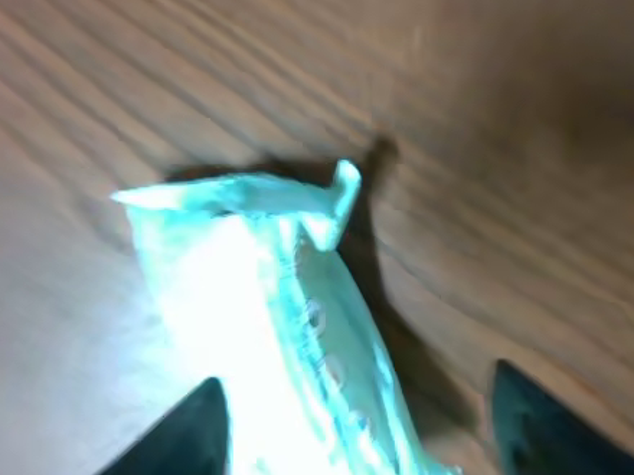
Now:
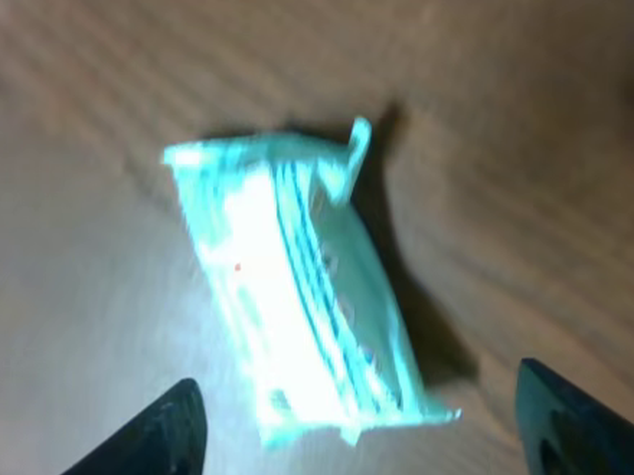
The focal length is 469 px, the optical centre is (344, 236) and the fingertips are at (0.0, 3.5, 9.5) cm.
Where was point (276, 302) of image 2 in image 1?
[259, 358]
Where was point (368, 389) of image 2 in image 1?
[362, 455]
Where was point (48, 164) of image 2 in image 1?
out of view
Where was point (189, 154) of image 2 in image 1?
[149, 197]
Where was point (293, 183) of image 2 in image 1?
[273, 236]
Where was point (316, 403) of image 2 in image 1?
[303, 470]
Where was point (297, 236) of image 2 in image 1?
[280, 295]
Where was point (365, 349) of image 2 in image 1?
[358, 413]
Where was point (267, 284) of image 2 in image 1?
[247, 343]
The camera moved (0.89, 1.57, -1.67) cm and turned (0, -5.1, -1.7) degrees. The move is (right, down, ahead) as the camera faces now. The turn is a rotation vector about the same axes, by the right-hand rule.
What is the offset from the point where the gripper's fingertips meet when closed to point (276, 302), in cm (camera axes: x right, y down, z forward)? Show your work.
Same point in image 1: (259, 358)
Lens distortion: small
Corrected for the turn = (259, 358) rotated by (0, 5.1, 1.7) degrees = (298, 355)
Shift in y = 355 - 302 = 53 px
Pixels from centre = 355 - 236 = 119 px
Depth = (focal length * move down - pixels from centre * move ahead) / shift = (469 * 1.57 - 119 * (-1.67)) / 53 = (736.33 - (-198.73)) / 53 = 935.06 / 53 = 17.6 cm
Right of the camera = (x - centre x) * depth / focal length = (276 - 344) * 17.6 / 469 = -2.6 cm
Down from the camera = (y - centre y) * depth / focal length = (302 - 236) * 17.6 / 469 = 2.5 cm
From the fingertips = (right, down, depth) - fingertips = (-2.6, 2.5, 17.6) - (0.0, 3.5, 9.5) = (-2.6, -1.0, 8.1) cm
Is that point where the fingertips would close? no
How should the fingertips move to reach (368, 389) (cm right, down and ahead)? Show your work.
Same point in image 1: (362, 455)
Lens distortion: small
Corrected for the turn = (362, 455) rotated by (0, 5.1, 1.7) degrees = (397, 458)
Shift in y = 458 - 389 = 69 px
Pixels from centre = 458 - 236 = 222 px
Depth = (focal length * move down - pixels from centre * move ahead) / shift = (469 * 1.57 - 222 * (-1.67)) / 69 = (736.33 - (-370.74)) / 69 = 1107.07 / 69 = 16.0 cm
Right of the camera = (x - centre x) * depth / focal length = (368 - 344) * 16.0 / 469 = 0.8 cm
Down from the camera = (y - centre y) * depth / focal length = (389 - 236) * 16.0 / 469 = 5.2 cm
From the fingertips = (right, down, depth) - fingertips = (0.8, 5.2, 16.0) - (0.0, 3.5, 9.5) = (0.8, 1.7, 6.5) cm
Is that point where the fingertips would close? no
